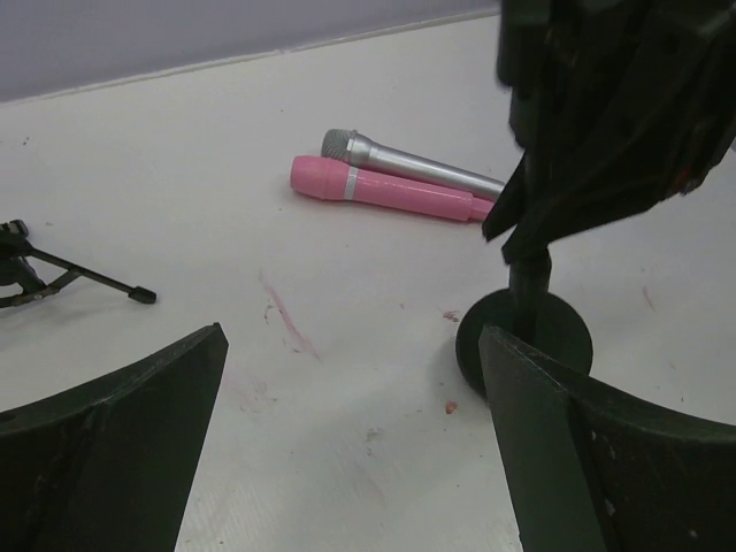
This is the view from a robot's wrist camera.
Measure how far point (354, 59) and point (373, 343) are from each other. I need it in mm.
My estimate is 462 mm.
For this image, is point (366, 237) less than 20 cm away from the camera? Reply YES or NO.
NO
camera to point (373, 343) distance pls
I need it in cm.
It's about 42.0 cm away.
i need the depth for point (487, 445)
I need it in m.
0.382 m.
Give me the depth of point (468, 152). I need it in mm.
585 mm, roughly.
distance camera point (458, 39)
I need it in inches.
Around 29.1 in.
